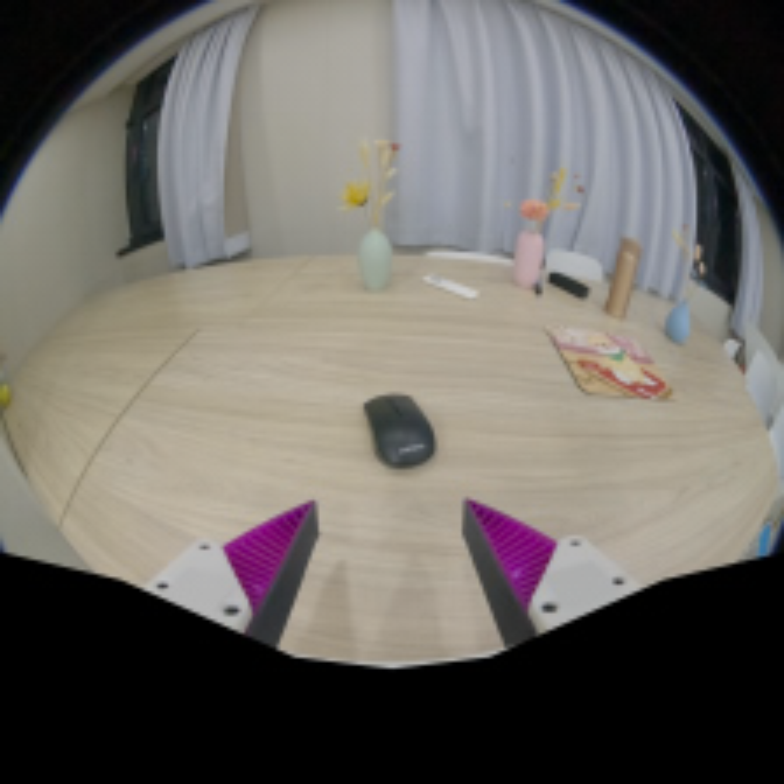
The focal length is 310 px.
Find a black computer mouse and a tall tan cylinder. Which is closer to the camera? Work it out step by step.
Black computer mouse: at (400, 432), depth ≈ 28.9 cm
Tall tan cylinder: at (631, 250), depth ≈ 48.7 cm
Compare the depths: 28.9 < 48.7
Closer to the camera: black computer mouse
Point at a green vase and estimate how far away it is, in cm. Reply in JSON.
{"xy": [372, 250], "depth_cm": 56.4}
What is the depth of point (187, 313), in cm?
60.1
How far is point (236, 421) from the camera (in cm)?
33.8
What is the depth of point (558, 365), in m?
0.436
